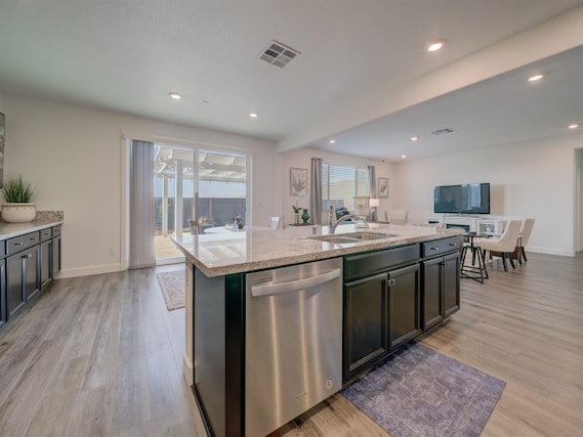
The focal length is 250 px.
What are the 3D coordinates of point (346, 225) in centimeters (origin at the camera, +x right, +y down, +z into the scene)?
(66, 9, 295)

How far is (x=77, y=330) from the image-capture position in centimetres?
224

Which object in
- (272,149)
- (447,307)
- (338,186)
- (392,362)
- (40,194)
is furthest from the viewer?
(338,186)

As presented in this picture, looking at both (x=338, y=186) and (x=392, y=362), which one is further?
(x=338, y=186)

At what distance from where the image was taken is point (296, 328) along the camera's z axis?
123cm

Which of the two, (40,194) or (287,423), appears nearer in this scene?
(287,423)

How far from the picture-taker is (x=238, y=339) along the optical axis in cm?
106

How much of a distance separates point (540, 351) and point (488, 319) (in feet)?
1.81

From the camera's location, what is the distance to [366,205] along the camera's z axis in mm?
7786

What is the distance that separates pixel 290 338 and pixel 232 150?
4.79m

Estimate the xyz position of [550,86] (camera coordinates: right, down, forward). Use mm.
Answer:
(3407, -1737, 3248)

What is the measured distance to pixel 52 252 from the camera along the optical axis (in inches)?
133

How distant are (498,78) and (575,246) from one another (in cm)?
618

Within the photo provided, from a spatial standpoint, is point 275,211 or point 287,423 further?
point 275,211

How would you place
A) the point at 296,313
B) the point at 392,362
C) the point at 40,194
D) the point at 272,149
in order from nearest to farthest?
1. the point at 296,313
2. the point at 392,362
3. the point at 40,194
4. the point at 272,149

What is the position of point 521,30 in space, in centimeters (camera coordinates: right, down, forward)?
(202, -166, 217)

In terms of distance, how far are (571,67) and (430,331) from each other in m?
3.34

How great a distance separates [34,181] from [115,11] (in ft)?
10.0

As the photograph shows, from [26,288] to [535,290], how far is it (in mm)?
6171

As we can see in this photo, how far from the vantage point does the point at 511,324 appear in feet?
7.86

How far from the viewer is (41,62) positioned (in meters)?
2.70

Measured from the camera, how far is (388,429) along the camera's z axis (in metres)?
1.29

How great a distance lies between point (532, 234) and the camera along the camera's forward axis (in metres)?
6.13
